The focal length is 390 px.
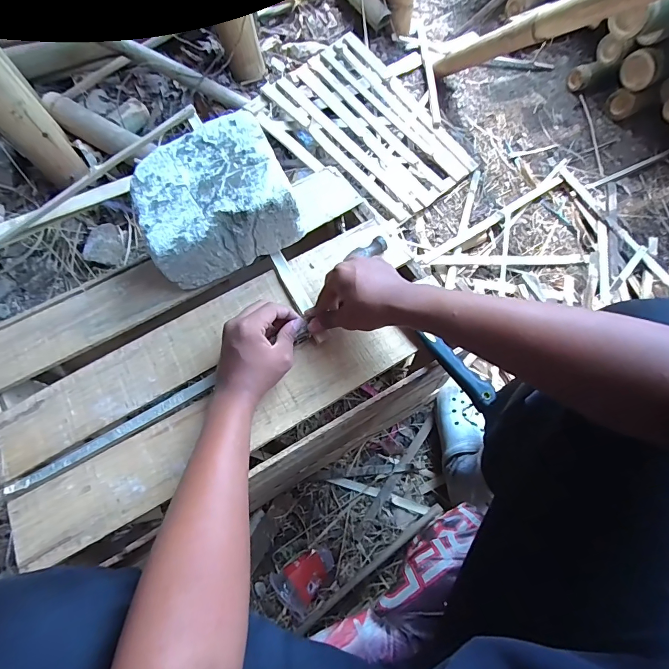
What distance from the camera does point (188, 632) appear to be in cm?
25.6

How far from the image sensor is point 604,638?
1.310ft

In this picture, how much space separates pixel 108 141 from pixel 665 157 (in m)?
1.457

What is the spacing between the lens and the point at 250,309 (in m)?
0.461

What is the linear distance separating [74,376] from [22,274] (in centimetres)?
58.8

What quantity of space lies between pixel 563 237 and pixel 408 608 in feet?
2.981

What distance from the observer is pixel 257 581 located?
2.324 ft

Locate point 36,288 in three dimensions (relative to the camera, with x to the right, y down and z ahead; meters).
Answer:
(-0.696, -0.108, 0.908)

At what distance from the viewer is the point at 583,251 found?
971mm

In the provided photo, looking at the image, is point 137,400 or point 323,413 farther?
point 323,413

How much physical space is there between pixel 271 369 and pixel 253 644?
26.0cm

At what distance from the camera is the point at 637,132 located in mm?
1068

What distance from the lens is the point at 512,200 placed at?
1.014 metres

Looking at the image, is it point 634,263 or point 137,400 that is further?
point 634,263

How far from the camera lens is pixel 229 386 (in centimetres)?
44.1

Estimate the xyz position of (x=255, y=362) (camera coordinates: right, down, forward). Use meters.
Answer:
(-0.089, 0.032, 0.439)

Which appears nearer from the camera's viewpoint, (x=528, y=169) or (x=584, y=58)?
(x=528, y=169)

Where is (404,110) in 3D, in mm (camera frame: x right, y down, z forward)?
(189, -602, 1047)

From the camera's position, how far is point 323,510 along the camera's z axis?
0.763 meters

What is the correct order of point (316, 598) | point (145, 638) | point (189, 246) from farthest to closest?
1. point (316, 598)
2. point (189, 246)
3. point (145, 638)

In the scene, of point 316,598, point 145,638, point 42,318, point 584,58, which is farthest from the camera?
point 584,58

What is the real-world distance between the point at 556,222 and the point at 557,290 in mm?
213

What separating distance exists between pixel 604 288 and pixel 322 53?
92.2 cm
